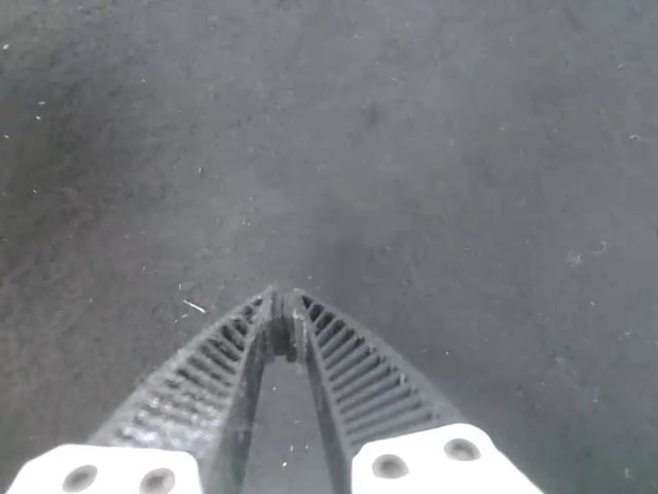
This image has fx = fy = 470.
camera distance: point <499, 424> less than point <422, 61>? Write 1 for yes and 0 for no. 1
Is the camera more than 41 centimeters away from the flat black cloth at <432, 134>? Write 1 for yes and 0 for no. 0
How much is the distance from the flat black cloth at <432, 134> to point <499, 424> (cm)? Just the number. 10.3
